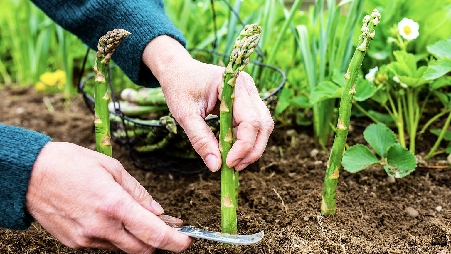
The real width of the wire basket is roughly 272 mm.
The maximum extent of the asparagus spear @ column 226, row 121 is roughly 195 mm.
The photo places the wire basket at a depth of 515 mm.
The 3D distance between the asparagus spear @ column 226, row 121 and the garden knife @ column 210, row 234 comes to 107 mm.
